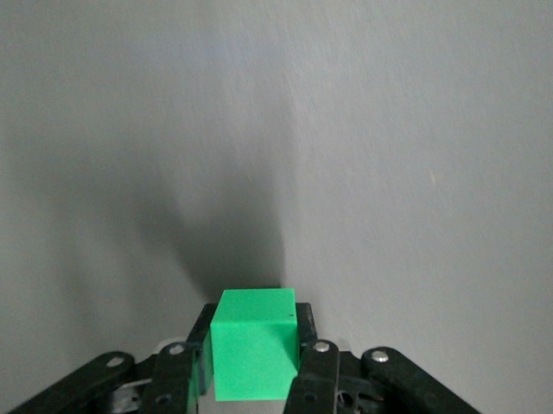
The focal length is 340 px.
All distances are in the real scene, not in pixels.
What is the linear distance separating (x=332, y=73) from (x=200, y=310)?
145 mm

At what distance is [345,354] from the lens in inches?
4.77

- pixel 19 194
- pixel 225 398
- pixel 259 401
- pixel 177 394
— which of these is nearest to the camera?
pixel 177 394

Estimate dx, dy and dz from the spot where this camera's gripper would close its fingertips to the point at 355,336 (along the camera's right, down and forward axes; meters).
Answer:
(0.055, 0.011, 0.030)

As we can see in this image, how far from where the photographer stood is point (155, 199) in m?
0.17

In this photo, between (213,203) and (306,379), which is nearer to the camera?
(306,379)

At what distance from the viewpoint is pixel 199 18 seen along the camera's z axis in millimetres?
163

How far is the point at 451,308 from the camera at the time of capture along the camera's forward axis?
0.645 ft

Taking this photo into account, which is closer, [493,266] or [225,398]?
[225,398]

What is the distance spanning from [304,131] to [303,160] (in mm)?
15

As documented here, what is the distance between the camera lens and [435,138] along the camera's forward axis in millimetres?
181

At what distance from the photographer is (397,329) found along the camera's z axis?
0.643 feet

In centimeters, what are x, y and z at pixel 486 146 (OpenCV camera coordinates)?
(11.5, -3.6, 18.4)

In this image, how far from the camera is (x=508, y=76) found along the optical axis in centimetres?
17.9

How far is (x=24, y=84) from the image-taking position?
0.529ft

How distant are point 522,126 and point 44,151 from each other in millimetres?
254

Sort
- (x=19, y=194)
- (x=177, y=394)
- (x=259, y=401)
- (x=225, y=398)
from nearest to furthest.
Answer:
(x=177, y=394)
(x=225, y=398)
(x=19, y=194)
(x=259, y=401)

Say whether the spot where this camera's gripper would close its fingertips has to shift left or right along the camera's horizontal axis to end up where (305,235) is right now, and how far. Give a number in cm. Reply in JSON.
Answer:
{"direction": "right", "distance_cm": 2.5}

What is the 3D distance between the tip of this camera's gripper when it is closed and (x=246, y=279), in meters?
0.03

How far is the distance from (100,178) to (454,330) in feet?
0.71

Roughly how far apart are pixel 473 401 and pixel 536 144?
0.521ft

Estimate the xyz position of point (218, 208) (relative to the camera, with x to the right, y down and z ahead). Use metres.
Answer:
(-0.032, -0.001, 0.178)

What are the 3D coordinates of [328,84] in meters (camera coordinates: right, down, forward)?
(0.026, -0.065, 0.173)

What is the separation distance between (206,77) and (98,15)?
0.189 ft

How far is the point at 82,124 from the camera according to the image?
0.545ft

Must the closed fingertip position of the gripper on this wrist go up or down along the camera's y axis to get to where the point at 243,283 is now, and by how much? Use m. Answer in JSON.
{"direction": "up", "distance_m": 0.022}

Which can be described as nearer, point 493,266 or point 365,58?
point 365,58
